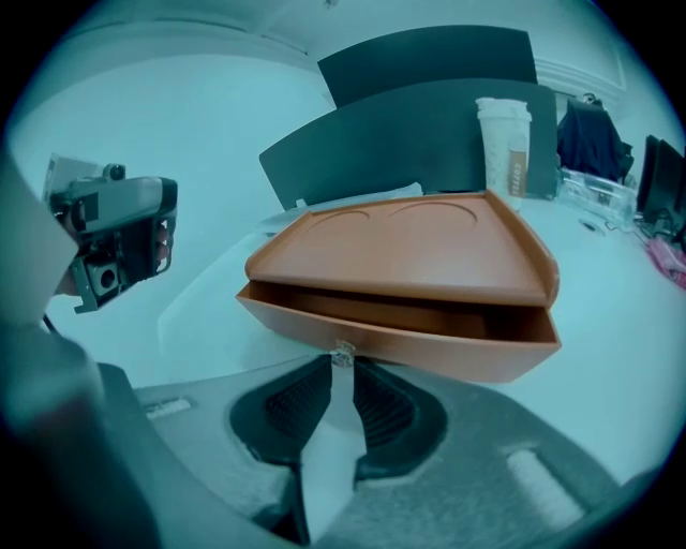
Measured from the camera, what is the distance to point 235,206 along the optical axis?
1.955 ft

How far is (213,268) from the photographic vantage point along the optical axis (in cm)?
49.2

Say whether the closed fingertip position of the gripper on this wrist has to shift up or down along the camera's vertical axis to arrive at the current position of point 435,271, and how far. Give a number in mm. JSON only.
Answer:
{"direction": "up", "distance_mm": 54}

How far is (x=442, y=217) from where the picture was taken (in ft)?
0.428

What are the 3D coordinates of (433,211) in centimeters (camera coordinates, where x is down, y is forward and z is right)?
(-6.1, 14.2, 8.8)

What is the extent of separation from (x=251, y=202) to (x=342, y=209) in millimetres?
638

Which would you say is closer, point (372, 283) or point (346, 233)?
point (372, 283)

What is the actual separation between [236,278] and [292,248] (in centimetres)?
27.9

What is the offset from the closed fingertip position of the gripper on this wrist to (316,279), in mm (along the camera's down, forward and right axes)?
(-49, 14, -13)

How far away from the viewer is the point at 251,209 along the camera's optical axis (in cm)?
65.2

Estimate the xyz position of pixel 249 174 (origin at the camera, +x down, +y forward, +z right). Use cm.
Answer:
(-44.3, 59.5, -42.1)

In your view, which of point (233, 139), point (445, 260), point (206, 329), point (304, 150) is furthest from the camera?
point (233, 139)

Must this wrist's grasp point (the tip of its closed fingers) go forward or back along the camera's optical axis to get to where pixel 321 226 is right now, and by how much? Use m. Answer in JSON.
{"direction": "forward", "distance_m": 0.090}

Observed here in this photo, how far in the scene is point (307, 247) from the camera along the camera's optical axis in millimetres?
167

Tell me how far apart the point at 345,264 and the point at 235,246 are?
0.686 meters

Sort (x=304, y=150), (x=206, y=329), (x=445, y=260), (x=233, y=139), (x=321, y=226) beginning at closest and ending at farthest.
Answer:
(x=445, y=260) < (x=321, y=226) < (x=206, y=329) < (x=304, y=150) < (x=233, y=139)

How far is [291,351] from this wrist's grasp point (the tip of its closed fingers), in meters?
0.090

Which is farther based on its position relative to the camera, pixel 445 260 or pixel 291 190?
pixel 291 190

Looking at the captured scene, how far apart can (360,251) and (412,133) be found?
1.149 ft

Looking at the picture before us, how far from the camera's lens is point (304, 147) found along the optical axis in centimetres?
38.8

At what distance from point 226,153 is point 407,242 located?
0.809m

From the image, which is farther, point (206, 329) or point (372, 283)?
point (206, 329)

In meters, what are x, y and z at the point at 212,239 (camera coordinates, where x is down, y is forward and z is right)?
(-0.141, 0.558, -0.543)

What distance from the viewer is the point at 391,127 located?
27.9 cm

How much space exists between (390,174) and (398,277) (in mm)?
374

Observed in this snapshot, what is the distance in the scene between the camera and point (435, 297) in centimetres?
8.2

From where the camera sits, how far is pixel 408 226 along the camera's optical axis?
0.135 metres
